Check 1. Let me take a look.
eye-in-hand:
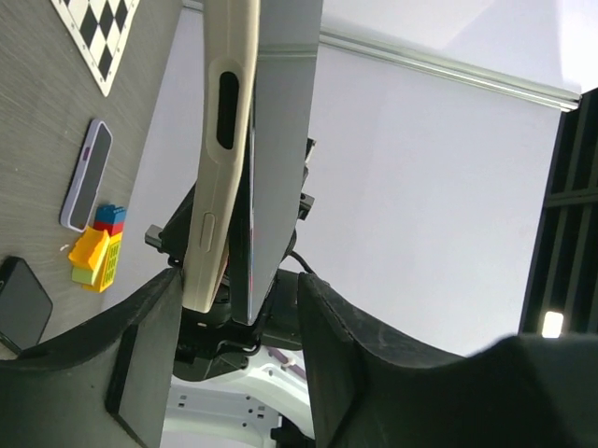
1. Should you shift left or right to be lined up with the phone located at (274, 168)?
right
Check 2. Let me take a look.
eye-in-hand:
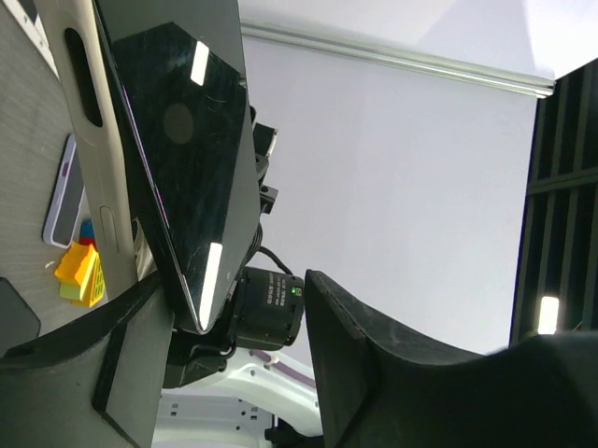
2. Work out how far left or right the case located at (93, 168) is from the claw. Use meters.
left by 0.036 metres
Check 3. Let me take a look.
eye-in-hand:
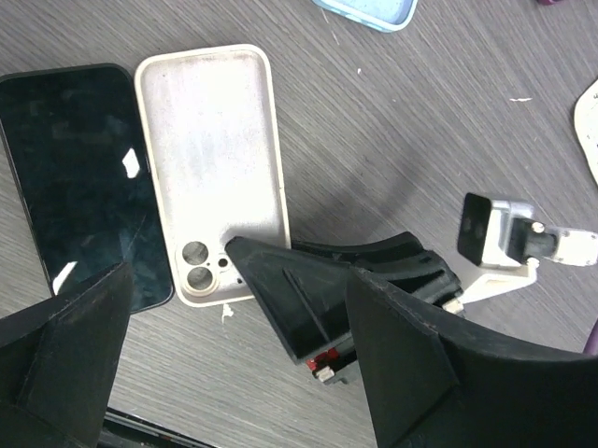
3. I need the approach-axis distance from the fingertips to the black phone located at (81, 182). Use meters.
0.083 metres
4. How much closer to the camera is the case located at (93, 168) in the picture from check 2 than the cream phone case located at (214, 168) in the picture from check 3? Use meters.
0.150 metres
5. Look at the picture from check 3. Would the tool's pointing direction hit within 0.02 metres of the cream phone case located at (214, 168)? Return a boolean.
false
